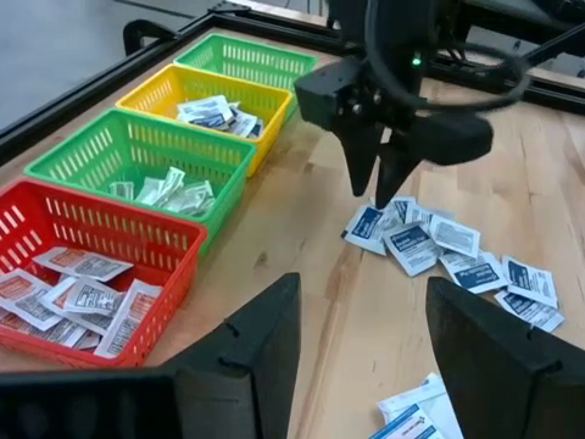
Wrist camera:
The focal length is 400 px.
**How much does the wrist need to advance for the fingertips to be even with the yellow bin at (180, 84) in cm? Use a full sentence.**
Ignoring sideways offset, the yellow bin at (180, 84) is ahead of the fingertips along the tool axis by 39.8 centimetres.

**How much does the wrist need to advance for the fingertips to be even with the green bin at (127, 146) in cm? Use a full sentence.**
Ignoring sideways offset, the green bin at (127, 146) is ahead of the fingertips along the tool axis by 29.7 centimetres.

**In this wrist-cam shot, is the yellow bin at (180, 84) on the left or the right side of the fingers? Use a full sentence.**
Aligning the TCP with the yellow bin at (180, 84) requires a shift to the left.

**The green bin at (127, 146) left of the gripper? Return a boolean.**
true

